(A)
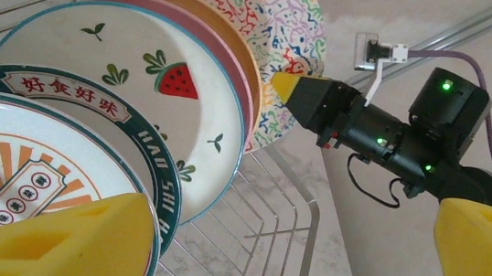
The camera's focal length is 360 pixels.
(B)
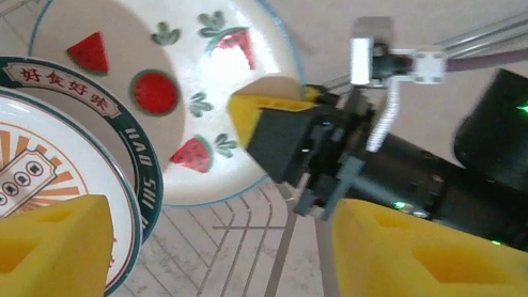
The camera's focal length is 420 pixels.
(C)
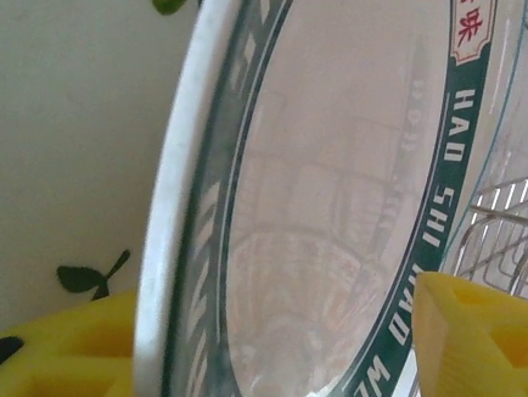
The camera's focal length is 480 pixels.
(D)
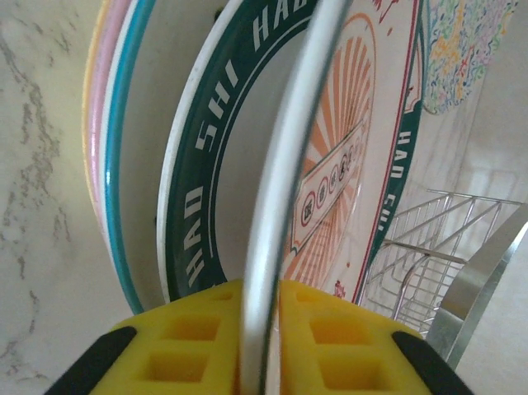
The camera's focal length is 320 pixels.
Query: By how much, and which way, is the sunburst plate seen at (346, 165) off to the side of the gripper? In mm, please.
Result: It's 38mm to the right.
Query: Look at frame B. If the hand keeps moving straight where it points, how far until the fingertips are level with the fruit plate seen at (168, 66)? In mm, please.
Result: About 213mm, forward only.
